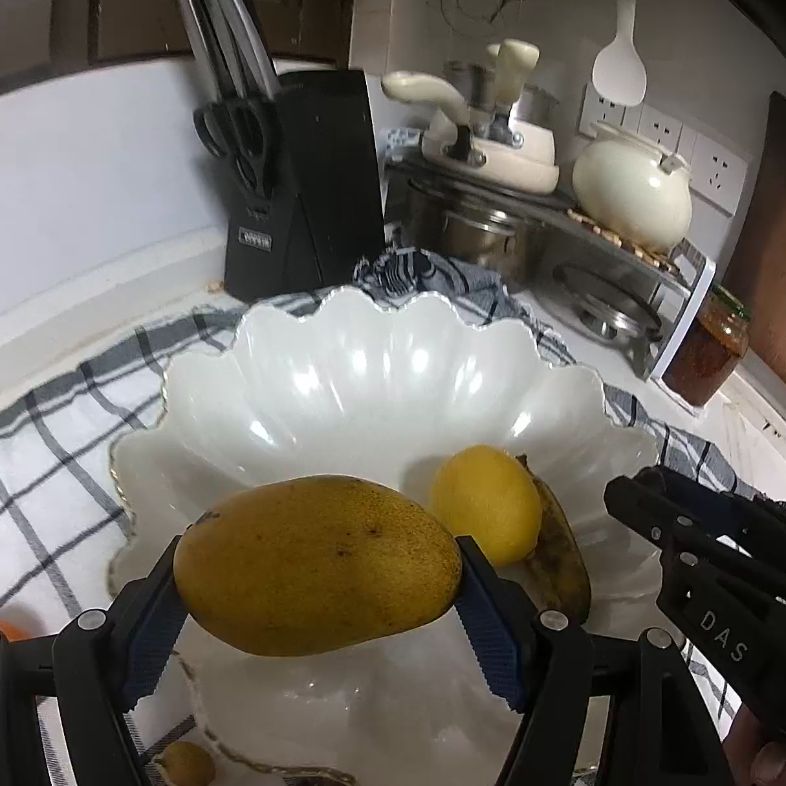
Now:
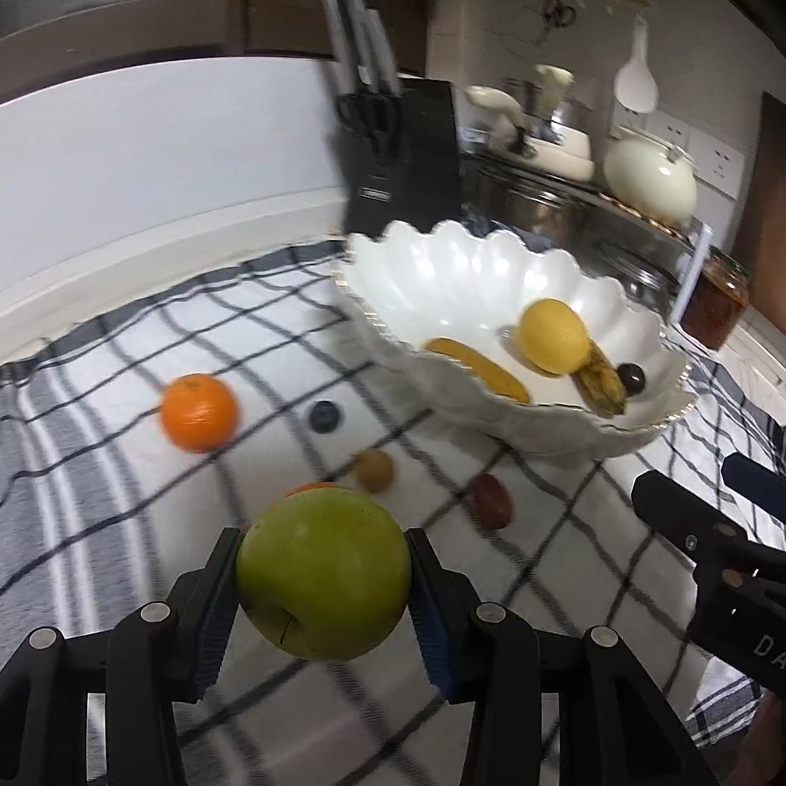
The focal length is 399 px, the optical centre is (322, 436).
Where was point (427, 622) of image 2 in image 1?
on the gripper
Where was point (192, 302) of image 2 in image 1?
[18, 439]
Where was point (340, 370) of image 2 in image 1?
hidden
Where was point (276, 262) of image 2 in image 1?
[123, 357]
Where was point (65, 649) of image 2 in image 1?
on the gripper
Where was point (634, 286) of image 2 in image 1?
[606, 328]
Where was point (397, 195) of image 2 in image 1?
[279, 240]
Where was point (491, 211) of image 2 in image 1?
[423, 238]
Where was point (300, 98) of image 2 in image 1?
[161, 114]
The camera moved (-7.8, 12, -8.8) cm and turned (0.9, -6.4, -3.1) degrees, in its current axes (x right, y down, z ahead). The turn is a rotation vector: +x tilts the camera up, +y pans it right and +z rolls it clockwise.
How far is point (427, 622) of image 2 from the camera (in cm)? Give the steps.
In image 1: it moves with the camera, so can't triangulate
Depth: about 8.3 cm
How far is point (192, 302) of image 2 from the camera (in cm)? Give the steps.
In image 1: (18, 439)
Lens distortion: too large to triangulate
Depth: about 34.6 cm
